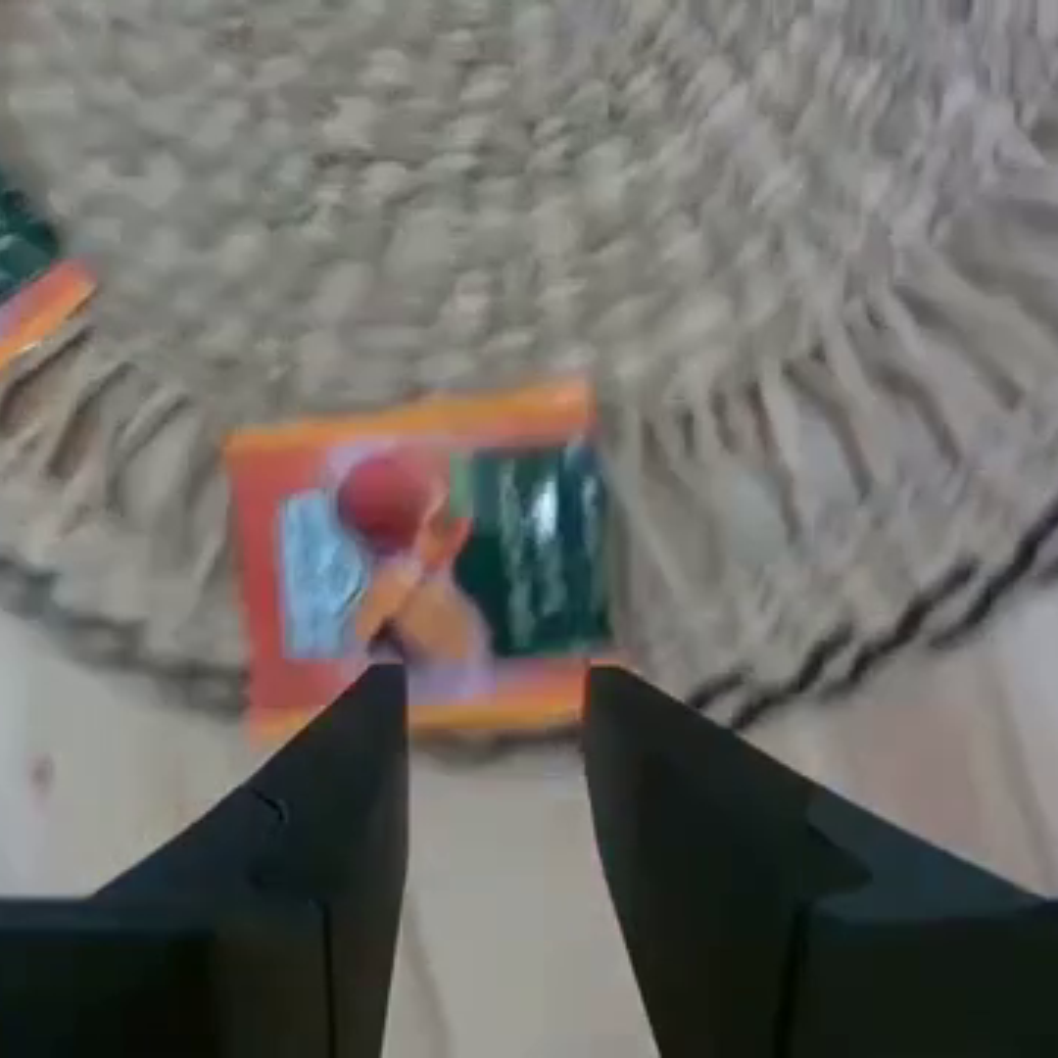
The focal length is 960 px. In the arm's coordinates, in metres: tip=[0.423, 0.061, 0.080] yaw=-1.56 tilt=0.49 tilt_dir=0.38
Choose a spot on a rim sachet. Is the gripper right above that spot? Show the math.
Rim sachet: pixel (418, 574)
Going straight down, the gripper lands at: (537, 667)
Offset right in the image ≈ -0.023 m
Offset up in the image ≈ 0.018 m
Image right, in the arm's axes = (cos(yaw), sin(yaw)) = (cos(-1.56), sin(-1.56)) = (0.011, -1.000)
Image up, in the arm's axes = (-sin(yaw), cos(yaw)) = (1.000, 0.011)
Move = offset right · image right + offset up · image up = -0.023 · (0.011, -1.000) + 0.018 · (1.000, 0.011) = (0.018, 0.023) m
Goal = tip + move = (0.423, 0.061) + (0.018, 0.023) = (0.441, 0.084) m
Length of the move = √(0.018² + 0.023²) = 0.029 m
Lined up (within 0.02 m)? 0.029 ≥ 0.02, so no
